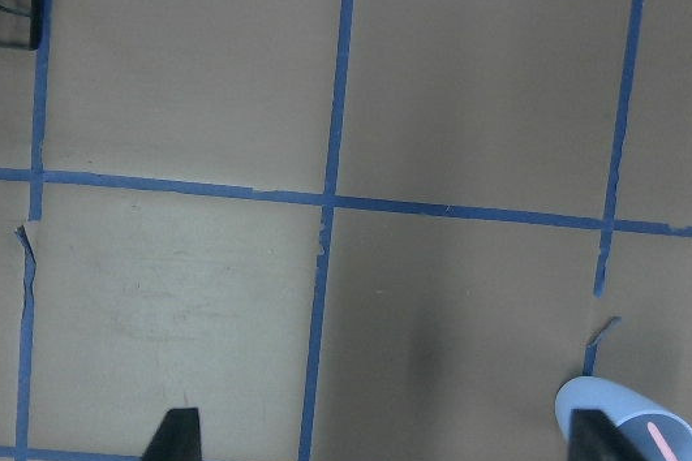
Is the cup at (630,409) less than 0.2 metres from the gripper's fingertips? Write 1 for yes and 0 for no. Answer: 0
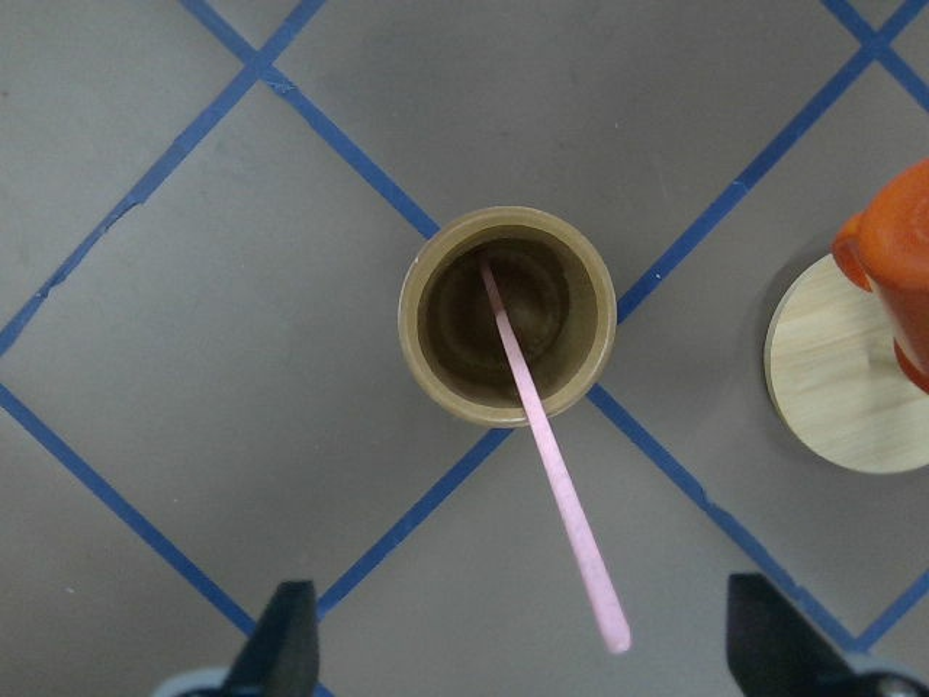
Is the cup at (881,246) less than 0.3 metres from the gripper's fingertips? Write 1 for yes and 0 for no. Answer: 1
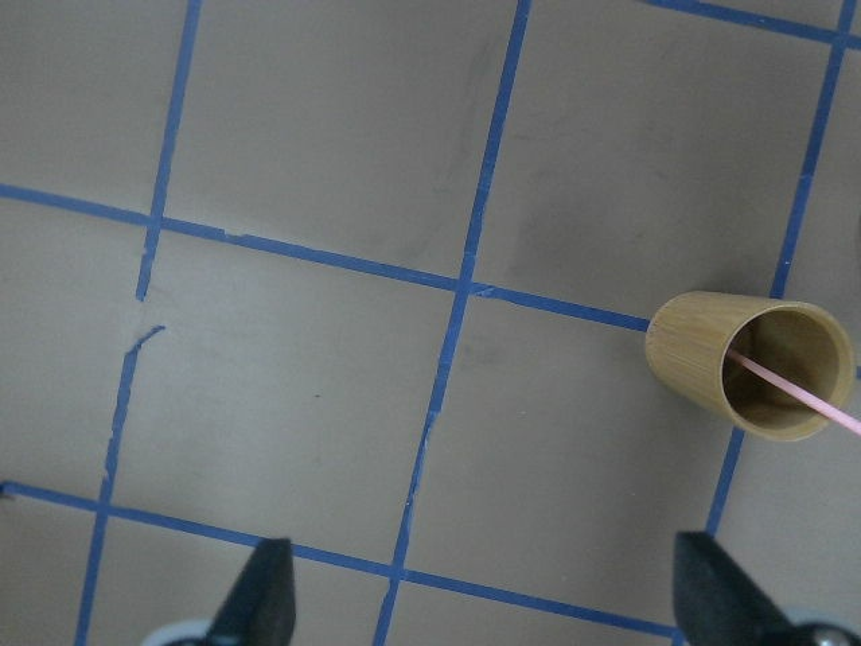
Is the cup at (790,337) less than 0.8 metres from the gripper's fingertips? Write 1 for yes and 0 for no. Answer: 1
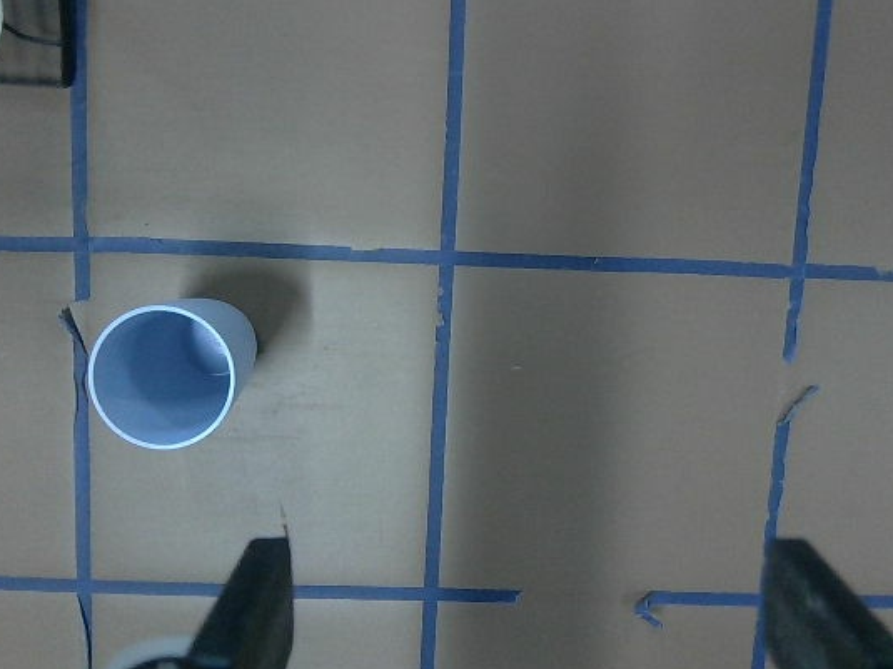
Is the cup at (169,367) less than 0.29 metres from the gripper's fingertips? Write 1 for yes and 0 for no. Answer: 0
